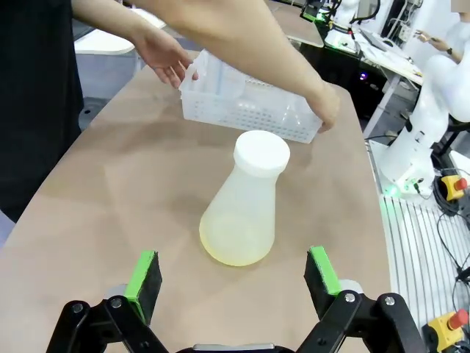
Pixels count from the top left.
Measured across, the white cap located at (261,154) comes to 2 inches.
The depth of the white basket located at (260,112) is 19 inches.
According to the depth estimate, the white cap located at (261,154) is 9 inches from the camera.
